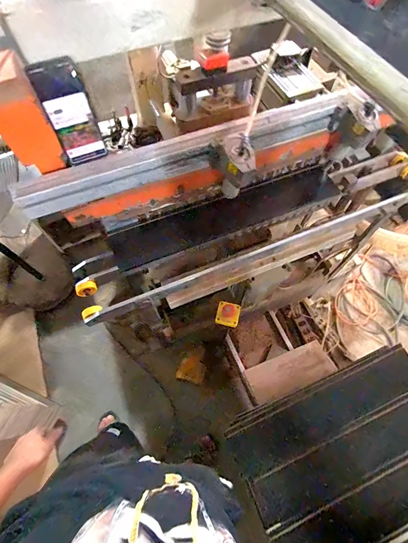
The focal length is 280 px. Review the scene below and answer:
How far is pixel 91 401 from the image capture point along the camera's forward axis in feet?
5.056

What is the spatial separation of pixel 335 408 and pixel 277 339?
457mm

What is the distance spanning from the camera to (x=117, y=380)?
1582 millimetres

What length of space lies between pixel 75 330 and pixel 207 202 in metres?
1.218

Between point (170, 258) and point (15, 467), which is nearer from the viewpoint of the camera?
point (15, 467)

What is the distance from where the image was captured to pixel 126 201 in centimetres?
65.8

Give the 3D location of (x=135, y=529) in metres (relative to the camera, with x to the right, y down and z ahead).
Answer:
(-0.065, 0.247, 0.272)

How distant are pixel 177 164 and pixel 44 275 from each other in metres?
1.444

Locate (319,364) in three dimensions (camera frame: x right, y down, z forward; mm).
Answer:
(510, 409, 1253)

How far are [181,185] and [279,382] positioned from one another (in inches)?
39.02

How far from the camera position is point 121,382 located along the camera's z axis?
62.09 inches

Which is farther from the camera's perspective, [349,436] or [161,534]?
[349,436]

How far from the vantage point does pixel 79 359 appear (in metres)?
1.576

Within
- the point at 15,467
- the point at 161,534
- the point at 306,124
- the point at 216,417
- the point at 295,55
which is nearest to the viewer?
the point at 161,534

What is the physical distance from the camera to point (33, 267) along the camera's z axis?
1.761 m

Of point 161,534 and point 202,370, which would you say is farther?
point 202,370

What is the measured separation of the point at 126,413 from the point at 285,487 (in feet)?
3.277

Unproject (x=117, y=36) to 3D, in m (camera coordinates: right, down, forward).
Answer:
(-0.144, -0.390, 0.472)

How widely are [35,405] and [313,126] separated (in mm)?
1357

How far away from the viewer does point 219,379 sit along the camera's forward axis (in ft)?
4.995

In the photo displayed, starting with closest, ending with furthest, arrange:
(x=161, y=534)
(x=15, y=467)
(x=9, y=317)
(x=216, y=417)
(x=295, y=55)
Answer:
(x=161, y=534)
(x=15, y=467)
(x=295, y=55)
(x=216, y=417)
(x=9, y=317)

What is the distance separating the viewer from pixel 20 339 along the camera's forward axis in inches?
61.31

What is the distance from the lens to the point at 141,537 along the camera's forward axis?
0.262 meters
